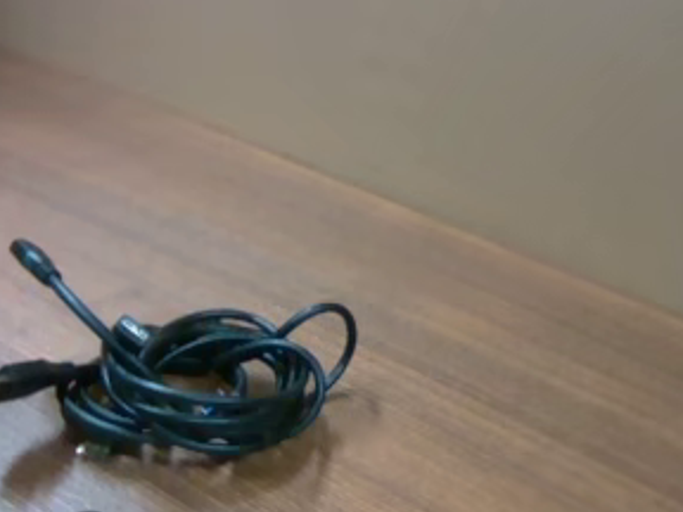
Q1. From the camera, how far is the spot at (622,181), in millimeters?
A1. About 595 mm

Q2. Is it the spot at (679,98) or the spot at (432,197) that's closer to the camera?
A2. The spot at (679,98)

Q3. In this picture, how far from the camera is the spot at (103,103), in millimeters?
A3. About 860 mm

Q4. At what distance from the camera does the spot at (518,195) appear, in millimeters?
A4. About 657 mm

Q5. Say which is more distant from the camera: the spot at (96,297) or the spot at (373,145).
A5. The spot at (373,145)

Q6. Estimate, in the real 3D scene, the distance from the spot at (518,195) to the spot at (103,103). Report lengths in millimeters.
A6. About 454 mm

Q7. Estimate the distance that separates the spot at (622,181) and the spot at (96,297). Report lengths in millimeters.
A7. About 392 mm

